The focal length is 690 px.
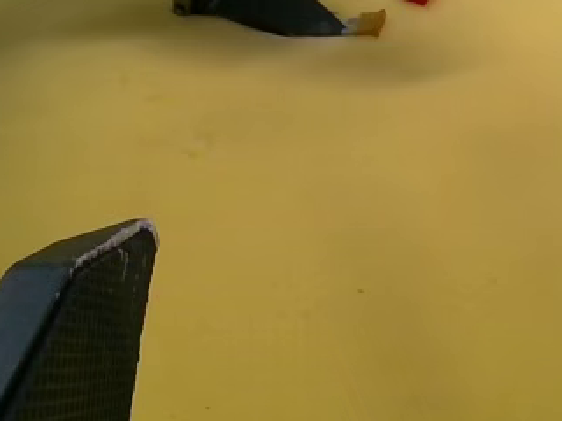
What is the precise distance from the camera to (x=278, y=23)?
1.071 ft

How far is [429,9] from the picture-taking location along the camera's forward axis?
1.095 feet

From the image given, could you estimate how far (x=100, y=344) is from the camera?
0.08m

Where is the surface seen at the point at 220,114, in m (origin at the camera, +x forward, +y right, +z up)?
(0.290, -0.025, 0.040)

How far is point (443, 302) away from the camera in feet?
0.71

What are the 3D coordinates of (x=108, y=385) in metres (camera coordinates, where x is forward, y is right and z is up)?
(0.083, -0.020, -0.020)

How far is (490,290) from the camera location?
21.9cm

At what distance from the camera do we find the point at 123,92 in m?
0.30

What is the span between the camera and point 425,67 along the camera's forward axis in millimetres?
305

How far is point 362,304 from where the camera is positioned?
220 mm

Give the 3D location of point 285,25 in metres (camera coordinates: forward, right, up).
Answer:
(0.326, 0.002, 0.089)

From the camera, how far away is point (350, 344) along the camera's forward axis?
21.1 cm
